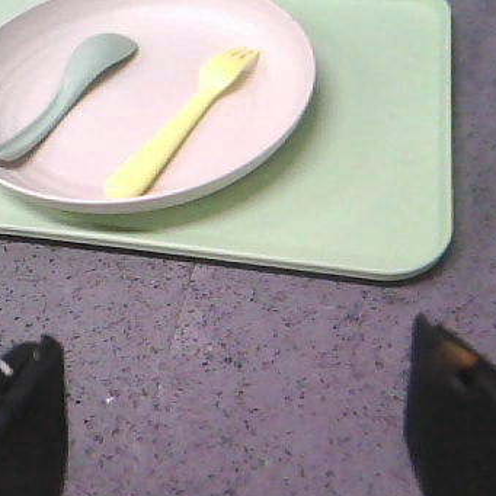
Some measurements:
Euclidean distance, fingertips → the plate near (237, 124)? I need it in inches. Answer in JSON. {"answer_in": 13.1}
